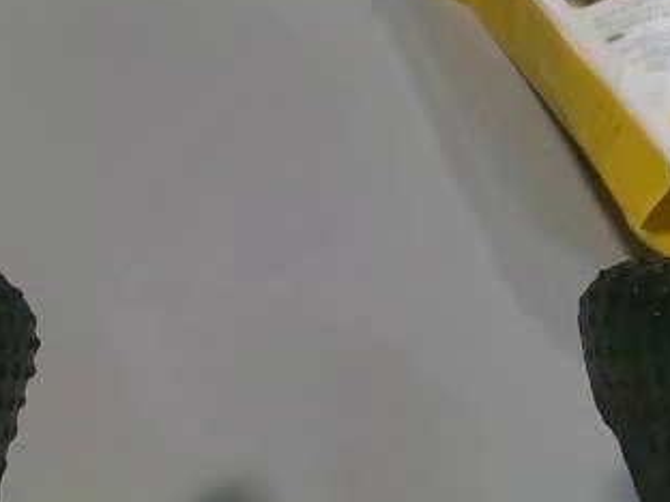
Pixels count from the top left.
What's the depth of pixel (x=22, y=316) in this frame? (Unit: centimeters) 9.7
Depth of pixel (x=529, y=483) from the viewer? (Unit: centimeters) 15.5
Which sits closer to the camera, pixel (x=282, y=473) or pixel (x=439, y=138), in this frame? pixel (x=282, y=473)
